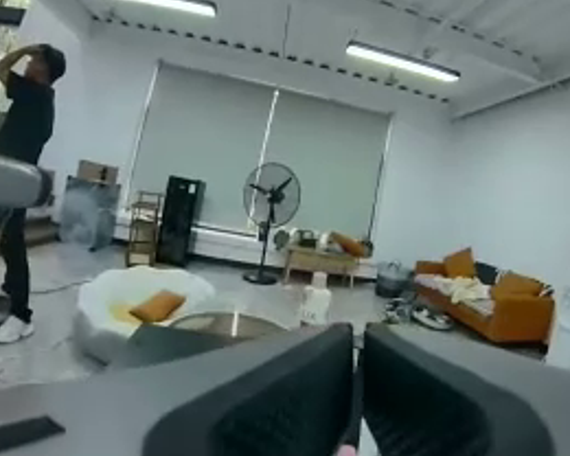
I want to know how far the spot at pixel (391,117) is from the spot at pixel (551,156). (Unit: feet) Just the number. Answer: 7.7
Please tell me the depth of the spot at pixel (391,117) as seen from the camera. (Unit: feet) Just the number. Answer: 14.3
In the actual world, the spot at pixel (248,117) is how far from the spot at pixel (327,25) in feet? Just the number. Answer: 5.7
